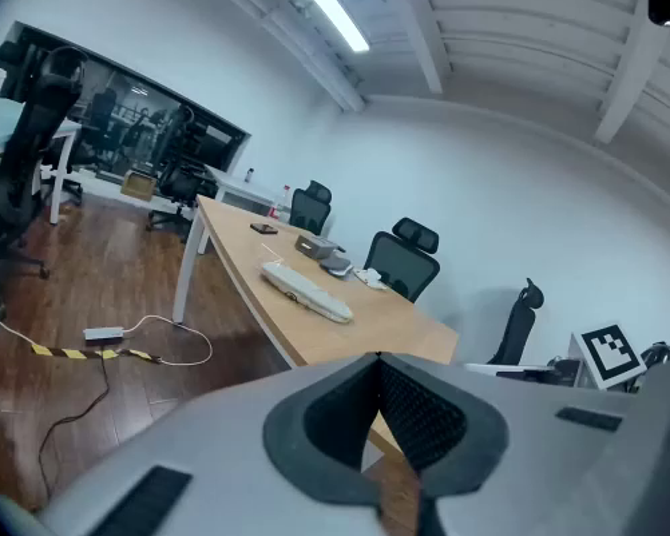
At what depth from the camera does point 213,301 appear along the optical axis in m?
1.465

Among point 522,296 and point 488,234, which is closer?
point 522,296

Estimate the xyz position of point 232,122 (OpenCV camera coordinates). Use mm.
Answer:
(-1404, -1834, 2187)

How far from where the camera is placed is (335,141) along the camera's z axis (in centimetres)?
257.6

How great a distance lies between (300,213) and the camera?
6.779 ft

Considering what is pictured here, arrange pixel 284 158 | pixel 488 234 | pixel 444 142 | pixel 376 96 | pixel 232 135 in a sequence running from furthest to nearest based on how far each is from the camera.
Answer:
pixel 284 158
pixel 232 135
pixel 376 96
pixel 444 142
pixel 488 234

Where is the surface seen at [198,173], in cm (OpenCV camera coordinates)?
(-164.3, -107.4, 209.1)

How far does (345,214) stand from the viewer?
91.41 inches

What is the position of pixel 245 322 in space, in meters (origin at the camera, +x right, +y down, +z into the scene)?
(-0.657, 0.398, 1.441)

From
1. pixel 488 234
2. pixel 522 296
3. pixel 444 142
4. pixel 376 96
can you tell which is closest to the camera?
pixel 522 296

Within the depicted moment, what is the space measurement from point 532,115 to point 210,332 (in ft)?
10.438

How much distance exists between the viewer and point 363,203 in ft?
7.190

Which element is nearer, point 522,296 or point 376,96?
point 522,296

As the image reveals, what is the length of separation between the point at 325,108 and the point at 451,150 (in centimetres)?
209.1

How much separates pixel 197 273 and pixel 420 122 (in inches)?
107.87

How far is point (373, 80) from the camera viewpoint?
2.215 metres

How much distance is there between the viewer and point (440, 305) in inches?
63.14

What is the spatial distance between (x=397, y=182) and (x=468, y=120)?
1037 mm

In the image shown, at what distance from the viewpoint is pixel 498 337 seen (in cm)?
127.9

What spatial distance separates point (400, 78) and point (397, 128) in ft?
2.865

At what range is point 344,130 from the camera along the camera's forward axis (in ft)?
8.226

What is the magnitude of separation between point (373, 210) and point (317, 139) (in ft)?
5.187

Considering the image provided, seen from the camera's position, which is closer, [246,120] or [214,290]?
[214,290]
